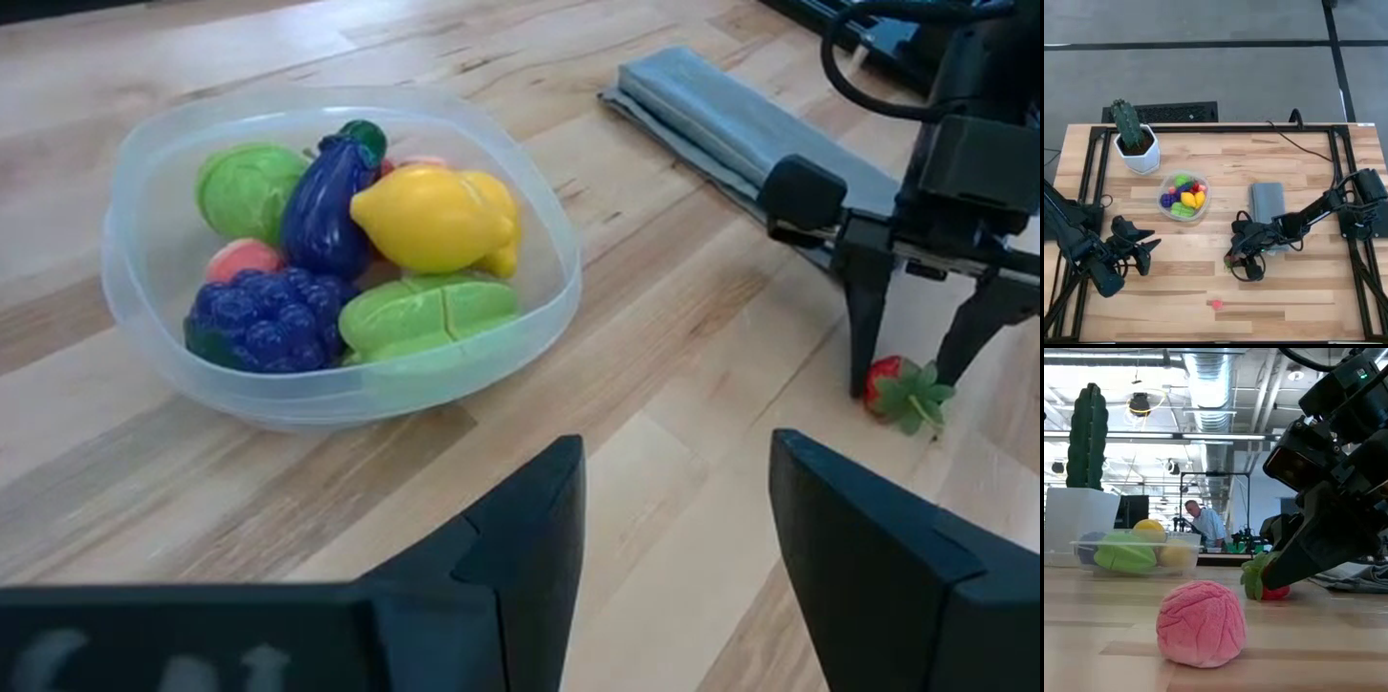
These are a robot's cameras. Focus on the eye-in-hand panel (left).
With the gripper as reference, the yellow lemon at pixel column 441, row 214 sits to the left.
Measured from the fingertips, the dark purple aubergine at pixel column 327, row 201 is 7.9 in away.
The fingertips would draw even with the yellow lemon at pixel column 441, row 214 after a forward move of 6.1 in.
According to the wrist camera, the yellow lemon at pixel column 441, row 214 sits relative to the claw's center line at 0.8 in up.
